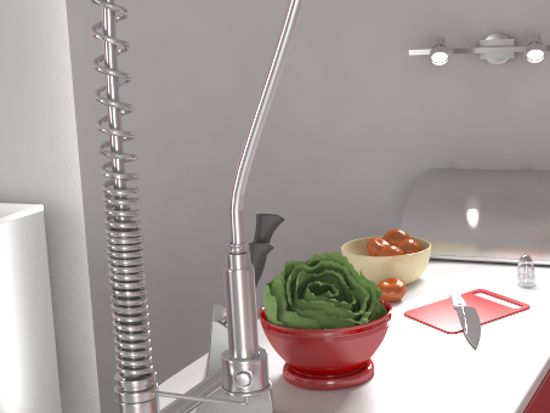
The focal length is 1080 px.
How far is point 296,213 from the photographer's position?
3101 millimetres

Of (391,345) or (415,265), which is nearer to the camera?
(391,345)

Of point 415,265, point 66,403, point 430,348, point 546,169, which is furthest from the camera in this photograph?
point 66,403

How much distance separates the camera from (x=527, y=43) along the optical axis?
2.61 meters

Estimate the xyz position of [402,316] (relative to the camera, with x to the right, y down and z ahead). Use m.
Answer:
(0.26, 0.22, 2.19)

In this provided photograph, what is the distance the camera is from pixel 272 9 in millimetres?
3006

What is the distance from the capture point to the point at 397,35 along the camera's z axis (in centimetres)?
287

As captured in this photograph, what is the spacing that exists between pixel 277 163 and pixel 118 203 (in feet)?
7.00

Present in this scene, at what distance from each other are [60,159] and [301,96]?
1061 mm

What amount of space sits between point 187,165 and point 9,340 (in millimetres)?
879

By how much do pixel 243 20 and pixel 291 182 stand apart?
485 millimetres

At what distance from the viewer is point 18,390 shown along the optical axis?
3.59 m

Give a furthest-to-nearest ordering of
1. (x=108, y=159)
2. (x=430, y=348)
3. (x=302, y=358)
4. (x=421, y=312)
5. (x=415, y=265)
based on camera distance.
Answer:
(x=108, y=159), (x=415, y=265), (x=421, y=312), (x=430, y=348), (x=302, y=358)

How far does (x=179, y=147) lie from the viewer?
323 centimetres

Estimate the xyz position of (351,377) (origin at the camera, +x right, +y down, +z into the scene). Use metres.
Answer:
(0.13, 0.28, 1.82)

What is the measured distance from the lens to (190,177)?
10.6 feet

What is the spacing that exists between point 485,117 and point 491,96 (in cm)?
6

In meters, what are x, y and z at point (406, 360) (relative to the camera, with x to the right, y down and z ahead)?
(0.23, 0.27, 1.93)

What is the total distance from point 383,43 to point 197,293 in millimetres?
974

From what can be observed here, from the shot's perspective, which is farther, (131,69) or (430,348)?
(131,69)

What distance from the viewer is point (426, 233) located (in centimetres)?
262

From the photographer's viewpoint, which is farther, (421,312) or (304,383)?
(421,312)

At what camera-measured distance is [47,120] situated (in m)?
3.68
